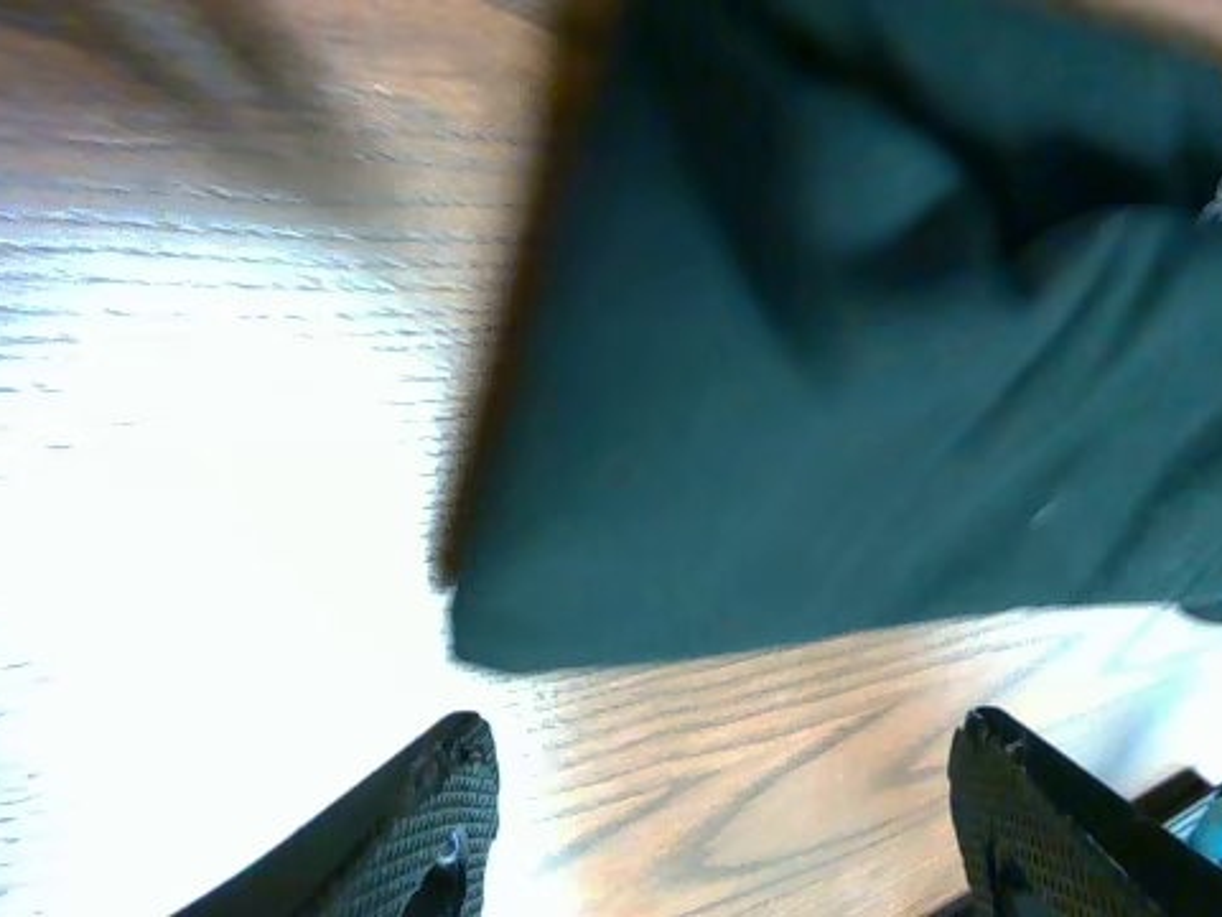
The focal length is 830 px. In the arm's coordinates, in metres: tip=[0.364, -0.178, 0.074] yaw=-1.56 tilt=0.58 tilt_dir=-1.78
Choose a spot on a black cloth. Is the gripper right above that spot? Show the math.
Black cloth: pixel (920, 385)
Going straight down, the gripper lands at: (480, 431)
Error right in the image ≈ 0.086 m
Error up in the image ≈ -0.002 m
Image right, in the arm's axes = (cos(yaw), sin(yaw)) = (cos(-1.56), sin(-1.56)) = (0.011, -1.000)
Image up, in the arm's axes = (-sin(yaw), cos(yaw)) = (1.000, 0.011)
Move = error right · image right + error up · image up = 0.086 · (0.011, -1.000) + (-0.002) · (1.000, 0.011) = (-0.001, -0.086) m
New position = tip + move = (0.364, -0.178) + (-0.001, -0.086) = (0.363, -0.264) m
Length of the move = √((-0.001)² + (-0.086)²) = 0.086 m
Lined up (within 0.02 m)? 0.086 ≥ 0.02, so no
